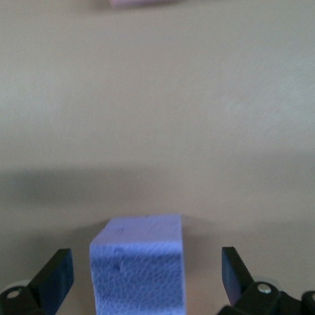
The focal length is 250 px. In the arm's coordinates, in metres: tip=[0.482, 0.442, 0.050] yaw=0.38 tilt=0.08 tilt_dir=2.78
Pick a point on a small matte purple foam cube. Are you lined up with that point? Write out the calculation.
Small matte purple foam cube: at (138, 266)
Spot straight below the gripper: (148, 250)
Error right in the picture ≈ -0.005 m
Error up in the picture ≈ -0.008 m
Picture right, in the arm's axes = (cos(yaw), sin(yaw)) = (cos(0.38), sin(0.38)) = (0.929, 0.371)
Picture up, in the arm's axes = (-sin(yaw), cos(yaw)) = (-0.371, 0.929)
Move = error right * picture right + error up * picture up = -0.005 * (0.929, 0.371) + (-0.008) * (-0.371, 0.929) = (-0.002, -0.009) m
Goal = tip + move = (0.482, 0.442) + (-0.002, -0.009) = (0.480, 0.433) m
Distance to move = sqrt((-0.002)^2 + (-0.009)^2) = 0.009 m
Lined up (within 0.02 m)? 0.009 < 0.02, so yes
